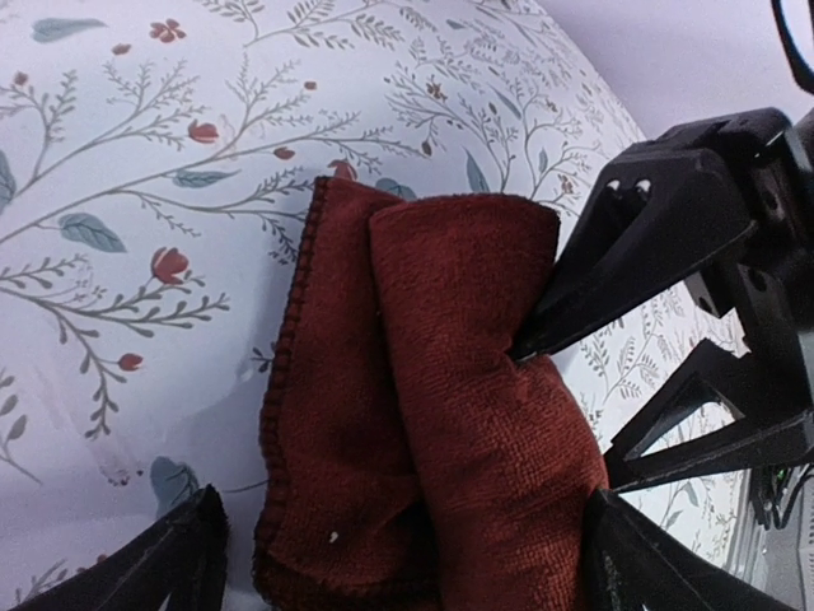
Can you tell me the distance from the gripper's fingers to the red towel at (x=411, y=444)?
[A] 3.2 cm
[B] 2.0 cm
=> B
